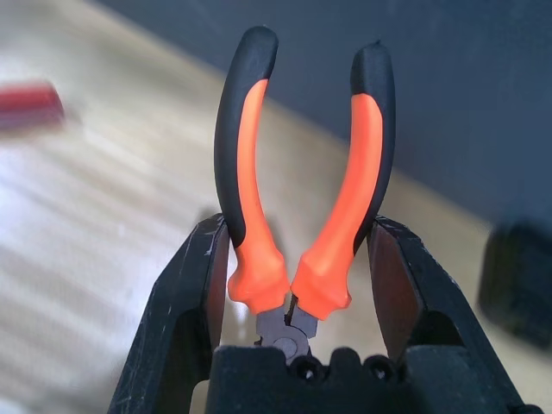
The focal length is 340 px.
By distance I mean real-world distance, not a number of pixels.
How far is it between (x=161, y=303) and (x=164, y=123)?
183 mm

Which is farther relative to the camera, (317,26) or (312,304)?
(317,26)

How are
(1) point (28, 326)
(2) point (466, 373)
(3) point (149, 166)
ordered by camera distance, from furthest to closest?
(3) point (149, 166), (1) point (28, 326), (2) point (466, 373)

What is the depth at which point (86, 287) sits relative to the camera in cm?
18.3

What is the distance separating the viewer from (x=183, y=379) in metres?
0.07

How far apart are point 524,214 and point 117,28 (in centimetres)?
33.0

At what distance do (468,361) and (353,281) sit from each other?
15.8 cm

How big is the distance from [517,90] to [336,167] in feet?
0.38

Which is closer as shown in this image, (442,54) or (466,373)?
(466,373)

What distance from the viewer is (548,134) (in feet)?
0.61

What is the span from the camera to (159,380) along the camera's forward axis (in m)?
0.06

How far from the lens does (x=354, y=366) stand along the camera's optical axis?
6.2cm

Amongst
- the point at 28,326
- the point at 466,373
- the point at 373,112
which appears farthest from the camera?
the point at 28,326

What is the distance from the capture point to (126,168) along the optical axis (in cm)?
21.7

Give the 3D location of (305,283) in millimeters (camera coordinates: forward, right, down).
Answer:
(112, 11, 26)

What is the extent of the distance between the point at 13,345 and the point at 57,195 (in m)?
0.08

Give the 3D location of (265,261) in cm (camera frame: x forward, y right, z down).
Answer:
(11.3, -0.2, 1.9)

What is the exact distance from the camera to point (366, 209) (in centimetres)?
11.2

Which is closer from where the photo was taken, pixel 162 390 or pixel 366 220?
pixel 162 390

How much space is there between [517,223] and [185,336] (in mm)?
261

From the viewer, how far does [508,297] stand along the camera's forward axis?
8.71 inches

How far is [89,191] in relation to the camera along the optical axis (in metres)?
0.20

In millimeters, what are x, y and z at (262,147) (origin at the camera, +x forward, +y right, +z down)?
(245, -6, -41)
